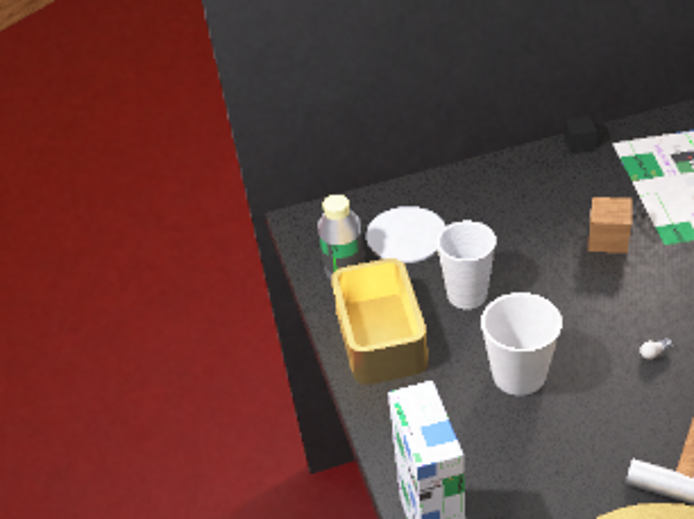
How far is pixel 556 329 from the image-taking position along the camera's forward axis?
1.070 metres

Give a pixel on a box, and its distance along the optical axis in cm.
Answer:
(429, 474), 85.7 cm

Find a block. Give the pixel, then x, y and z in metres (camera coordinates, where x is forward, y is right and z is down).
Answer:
(611, 225), at (1.227, 0.317, -0.041)

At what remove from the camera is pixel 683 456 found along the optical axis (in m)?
1.004

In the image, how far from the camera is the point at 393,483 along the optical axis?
3.417 feet

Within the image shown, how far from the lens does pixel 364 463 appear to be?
3.491 feet

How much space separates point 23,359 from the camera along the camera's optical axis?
2.232 metres

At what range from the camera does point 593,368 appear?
1.126 metres

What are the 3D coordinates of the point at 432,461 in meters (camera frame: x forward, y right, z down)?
(0.849, 0.072, 0.169)

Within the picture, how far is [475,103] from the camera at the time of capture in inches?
58.05

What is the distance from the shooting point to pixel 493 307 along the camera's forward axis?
1.095 meters

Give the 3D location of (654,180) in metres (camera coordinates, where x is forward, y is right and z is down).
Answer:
(1.346, 0.403, -0.104)
